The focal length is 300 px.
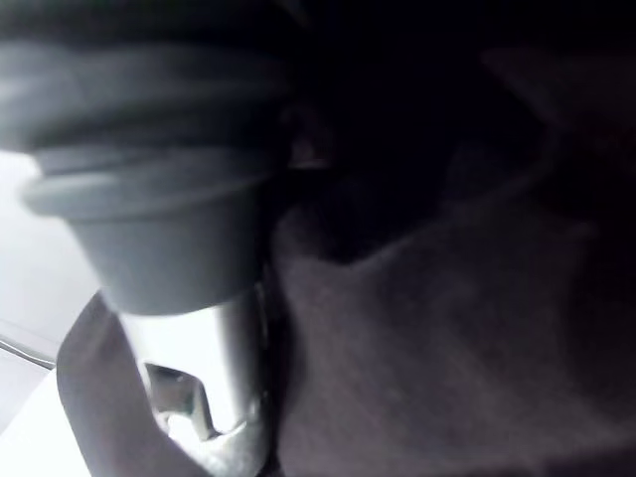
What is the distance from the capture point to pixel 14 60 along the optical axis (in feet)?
0.273

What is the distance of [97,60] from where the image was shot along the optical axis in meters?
0.086

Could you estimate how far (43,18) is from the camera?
0.079 meters

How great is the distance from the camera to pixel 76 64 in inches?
3.38

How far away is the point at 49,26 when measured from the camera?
80mm

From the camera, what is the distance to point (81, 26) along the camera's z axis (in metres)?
0.081

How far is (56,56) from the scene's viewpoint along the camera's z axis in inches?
3.32
